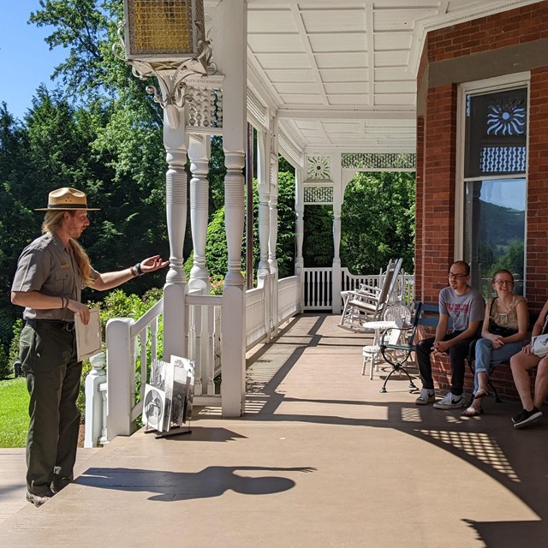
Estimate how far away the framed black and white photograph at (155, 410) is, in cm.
549.6
